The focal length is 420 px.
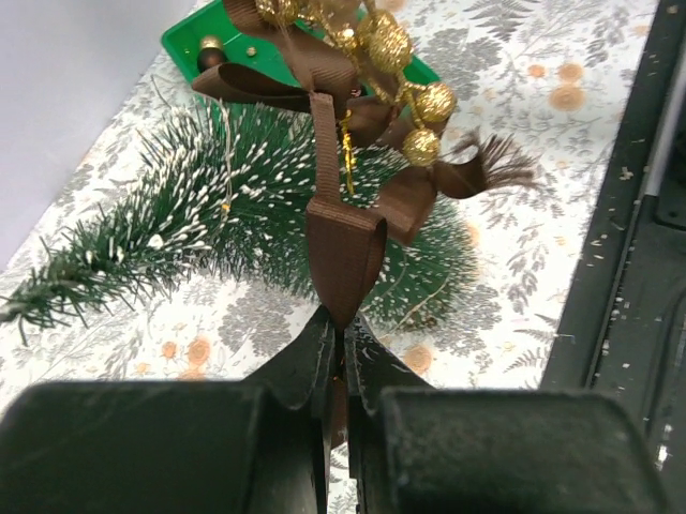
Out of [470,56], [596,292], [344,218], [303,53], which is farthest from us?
[470,56]

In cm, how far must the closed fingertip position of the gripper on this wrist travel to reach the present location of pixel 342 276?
4.0

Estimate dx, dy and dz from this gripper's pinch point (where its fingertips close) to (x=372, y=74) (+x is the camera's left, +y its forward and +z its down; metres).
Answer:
(-0.011, -0.010, -0.082)

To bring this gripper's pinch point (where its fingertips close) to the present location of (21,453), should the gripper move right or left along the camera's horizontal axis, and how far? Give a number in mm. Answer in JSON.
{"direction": "left", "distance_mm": 22}

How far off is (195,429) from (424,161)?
14.0cm

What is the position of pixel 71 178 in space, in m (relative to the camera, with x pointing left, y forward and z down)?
(0.421, 0.637, -0.127)

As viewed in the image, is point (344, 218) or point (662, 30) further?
point (662, 30)

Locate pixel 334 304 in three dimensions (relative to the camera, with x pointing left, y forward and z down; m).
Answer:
(0.003, 0.119, 0.012)

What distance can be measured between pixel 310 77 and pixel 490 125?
0.448 metres

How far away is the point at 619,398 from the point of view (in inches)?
14.81

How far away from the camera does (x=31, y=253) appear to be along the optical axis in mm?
596

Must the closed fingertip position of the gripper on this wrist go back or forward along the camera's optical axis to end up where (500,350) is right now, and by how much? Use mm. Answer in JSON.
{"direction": "forward", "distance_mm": 265}

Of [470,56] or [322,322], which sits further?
[470,56]

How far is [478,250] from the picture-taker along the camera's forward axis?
458 mm

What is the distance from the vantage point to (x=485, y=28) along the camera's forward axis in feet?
1.884

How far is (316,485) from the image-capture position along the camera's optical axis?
66 millimetres

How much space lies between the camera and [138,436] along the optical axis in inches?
1.22

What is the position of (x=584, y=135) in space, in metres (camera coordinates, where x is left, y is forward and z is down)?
(-0.280, 0.482, -0.146)

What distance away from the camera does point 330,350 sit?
10.1 centimetres

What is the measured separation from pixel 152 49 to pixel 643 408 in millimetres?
832

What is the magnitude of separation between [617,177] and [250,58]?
53.8 centimetres

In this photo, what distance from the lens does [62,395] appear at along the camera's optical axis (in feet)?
0.109

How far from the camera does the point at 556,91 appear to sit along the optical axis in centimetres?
51.2

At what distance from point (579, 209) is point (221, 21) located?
0.581 m

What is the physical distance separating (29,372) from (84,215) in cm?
22.2

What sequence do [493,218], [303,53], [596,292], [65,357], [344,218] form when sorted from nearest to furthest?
1. [344,218]
2. [303,53]
3. [596,292]
4. [493,218]
5. [65,357]
